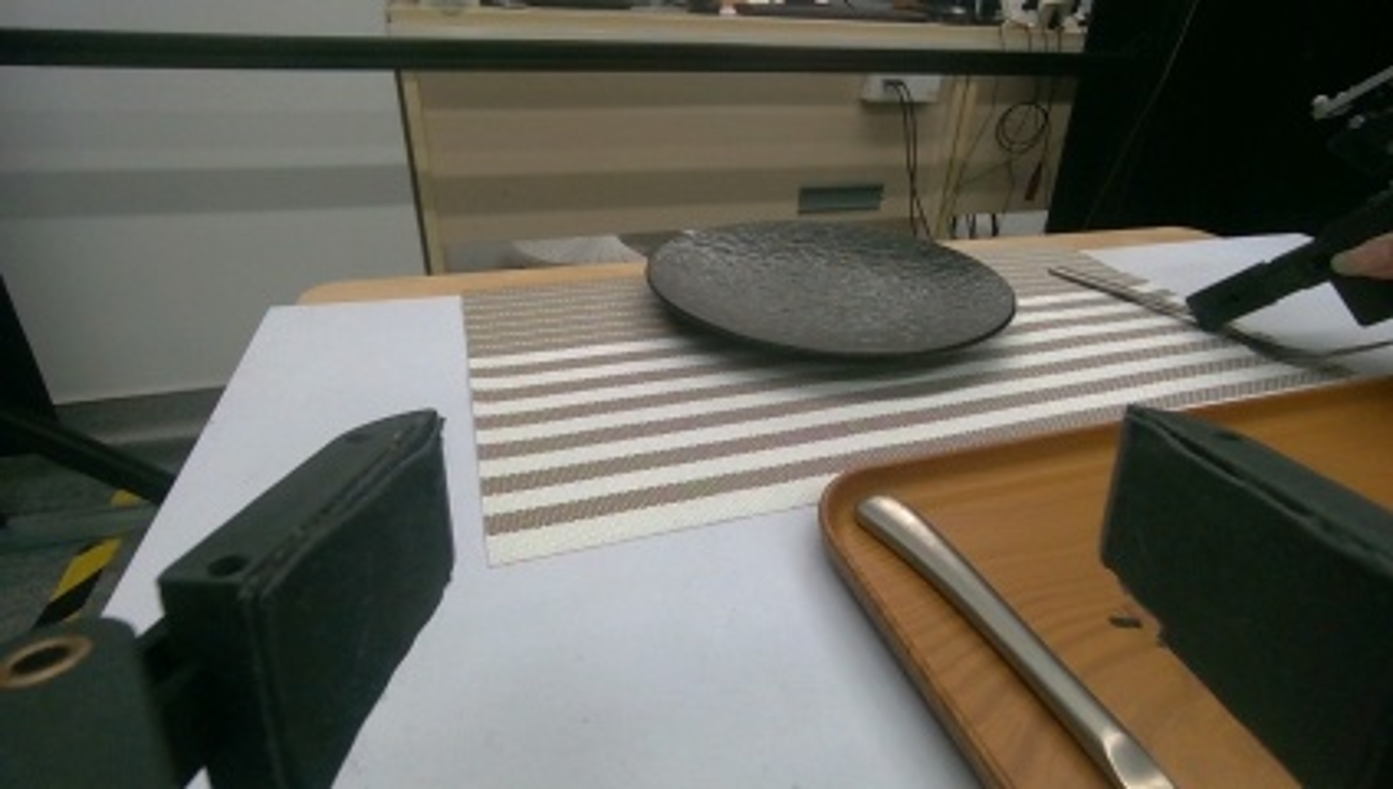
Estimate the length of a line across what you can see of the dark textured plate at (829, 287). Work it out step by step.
Real size: about 20.0 cm
Edge pixels: (648, 270), (1014, 307)
Size in pixels = sqrt((1014 - 648)^2 + (307 - 270)^2) = 368 px
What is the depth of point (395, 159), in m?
1.281
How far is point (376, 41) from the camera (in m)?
0.950
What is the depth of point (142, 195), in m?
1.182
